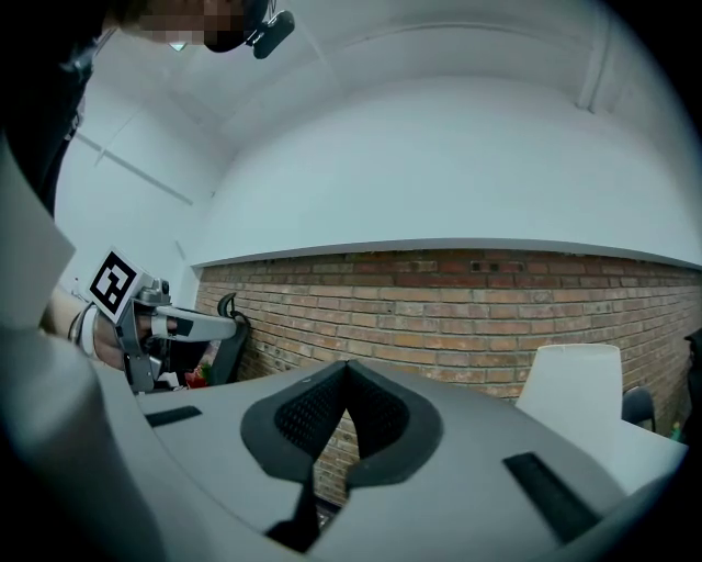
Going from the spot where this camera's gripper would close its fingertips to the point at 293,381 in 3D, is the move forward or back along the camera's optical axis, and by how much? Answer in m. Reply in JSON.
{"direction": "back", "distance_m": 0.027}

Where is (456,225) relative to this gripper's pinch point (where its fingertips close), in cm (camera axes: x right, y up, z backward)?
(37.9, 23.6, -39.1)

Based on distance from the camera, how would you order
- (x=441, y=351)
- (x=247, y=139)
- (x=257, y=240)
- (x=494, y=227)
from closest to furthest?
(x=494, y=227) → (x=441, y=351) → (x=257, y=240) → (x=247, y=139)

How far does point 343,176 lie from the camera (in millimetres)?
777

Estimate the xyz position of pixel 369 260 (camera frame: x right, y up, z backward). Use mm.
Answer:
(96, 84, -753)

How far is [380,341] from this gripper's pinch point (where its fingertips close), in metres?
0.585

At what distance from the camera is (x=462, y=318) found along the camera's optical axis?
21.28 inches

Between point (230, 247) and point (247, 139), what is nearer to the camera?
point (230, 247)

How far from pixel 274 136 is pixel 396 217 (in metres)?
1.911

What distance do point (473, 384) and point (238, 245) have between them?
1.460m

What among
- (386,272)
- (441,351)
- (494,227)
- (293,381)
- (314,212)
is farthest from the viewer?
(314,212)

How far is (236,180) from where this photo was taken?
4.876ft

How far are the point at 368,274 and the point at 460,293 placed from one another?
0.386m

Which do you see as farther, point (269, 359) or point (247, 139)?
point (247, 139)

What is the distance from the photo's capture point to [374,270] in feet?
2.397

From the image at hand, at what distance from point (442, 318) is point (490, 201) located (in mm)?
472

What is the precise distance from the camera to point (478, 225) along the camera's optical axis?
466 millimetres

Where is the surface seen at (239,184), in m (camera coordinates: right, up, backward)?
(-1.091, 0.951, -1.383)

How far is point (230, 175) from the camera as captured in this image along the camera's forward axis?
1670 millimetres

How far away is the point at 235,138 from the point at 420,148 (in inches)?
104.25

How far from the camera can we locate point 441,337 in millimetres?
552

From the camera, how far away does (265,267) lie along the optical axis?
104.4 cm

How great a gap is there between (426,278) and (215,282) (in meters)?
1.713

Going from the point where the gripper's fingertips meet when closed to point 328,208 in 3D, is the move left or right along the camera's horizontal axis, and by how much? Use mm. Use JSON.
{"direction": "left", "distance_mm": 84}

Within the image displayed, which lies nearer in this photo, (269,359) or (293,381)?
(293,381)

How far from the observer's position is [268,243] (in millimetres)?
869

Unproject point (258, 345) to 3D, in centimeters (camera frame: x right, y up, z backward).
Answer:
(-53.8, -39.7, -89.7)
